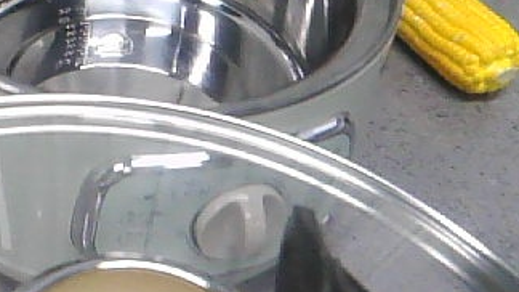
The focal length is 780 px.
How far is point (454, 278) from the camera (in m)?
0.182
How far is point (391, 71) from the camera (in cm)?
52.2
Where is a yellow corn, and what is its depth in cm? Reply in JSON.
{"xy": [468, 44], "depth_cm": 48.6}
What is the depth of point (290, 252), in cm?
12.0
